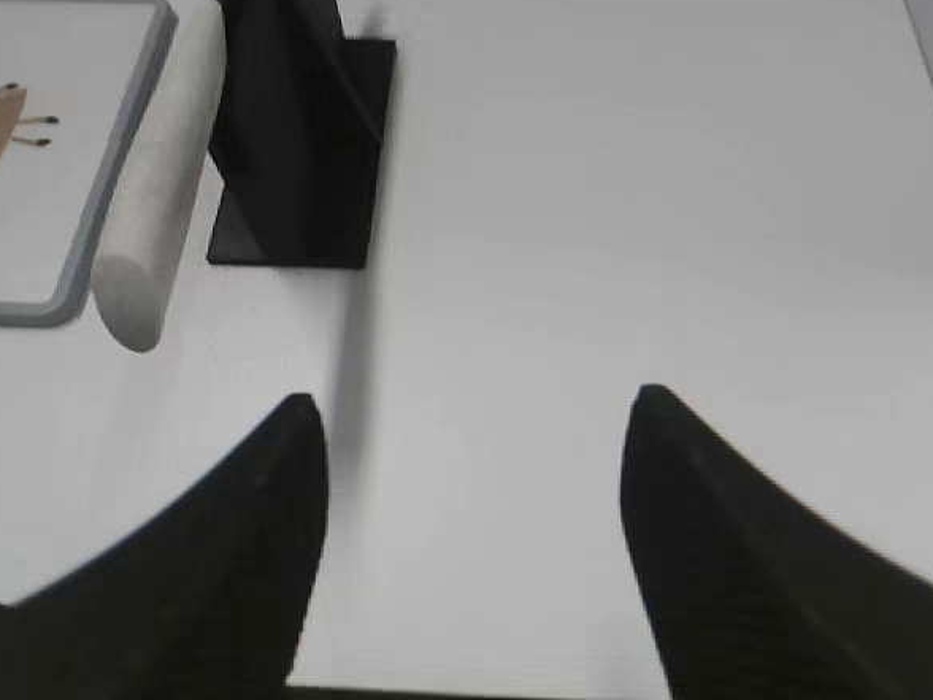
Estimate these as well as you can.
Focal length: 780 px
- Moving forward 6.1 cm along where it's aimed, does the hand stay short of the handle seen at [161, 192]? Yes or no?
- Yes.
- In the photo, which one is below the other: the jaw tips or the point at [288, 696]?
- The point at [288, 696].
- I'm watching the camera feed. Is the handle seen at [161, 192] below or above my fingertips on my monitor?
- Above.
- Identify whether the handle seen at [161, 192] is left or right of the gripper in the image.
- Left.
